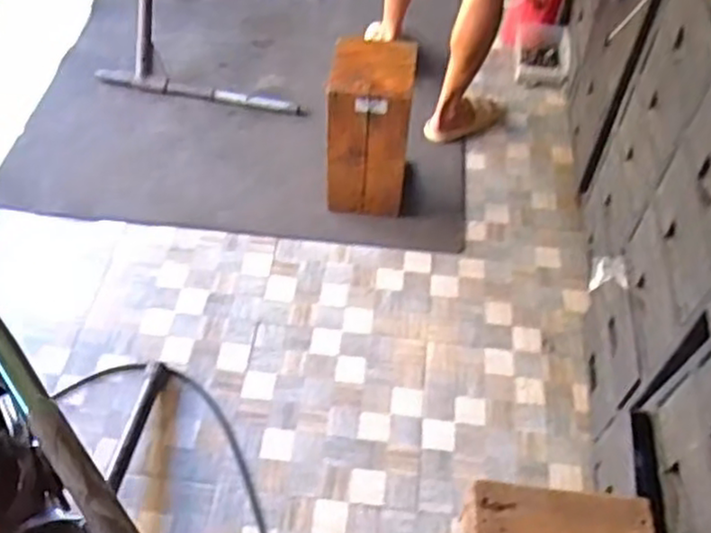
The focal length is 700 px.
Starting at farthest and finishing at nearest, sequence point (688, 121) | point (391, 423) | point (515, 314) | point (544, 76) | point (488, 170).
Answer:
point (544, 76) > point (488, 170) > point (515, 314) > point (391, 423) > point (688, 121)

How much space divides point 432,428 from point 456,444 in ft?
0.199

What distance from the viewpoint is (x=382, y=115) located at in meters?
1.573

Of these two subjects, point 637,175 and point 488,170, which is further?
point 488,170

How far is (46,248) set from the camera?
171.6 centimetres

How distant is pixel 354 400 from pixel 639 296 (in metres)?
0.614

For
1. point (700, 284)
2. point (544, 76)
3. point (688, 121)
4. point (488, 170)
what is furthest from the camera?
point (544, 76)

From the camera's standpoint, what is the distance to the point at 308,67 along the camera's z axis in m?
2.380

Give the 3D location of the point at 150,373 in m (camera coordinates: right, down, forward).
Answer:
(-0.437, 0.227, 1.496)

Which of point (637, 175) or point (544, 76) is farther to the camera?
point (544, 76)

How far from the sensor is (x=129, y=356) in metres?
1.545

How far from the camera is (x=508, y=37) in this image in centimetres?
222.5

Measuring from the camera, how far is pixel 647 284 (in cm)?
129.2

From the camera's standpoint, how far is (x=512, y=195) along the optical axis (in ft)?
6.275

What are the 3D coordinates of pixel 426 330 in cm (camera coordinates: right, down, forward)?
(16.4, 14.9, 162.5)

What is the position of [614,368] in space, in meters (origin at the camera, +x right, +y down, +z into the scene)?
(0.514, 0.203, 1.394)

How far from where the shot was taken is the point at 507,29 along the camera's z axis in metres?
2.257

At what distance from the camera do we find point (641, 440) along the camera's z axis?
1.203 metres

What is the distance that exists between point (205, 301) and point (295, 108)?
69.4cm

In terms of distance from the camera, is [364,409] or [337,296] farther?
[337,296]

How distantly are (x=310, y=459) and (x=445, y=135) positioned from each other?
1.024 m

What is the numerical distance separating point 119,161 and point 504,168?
1.067 meters

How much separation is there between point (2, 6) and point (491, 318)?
1667 millimetres
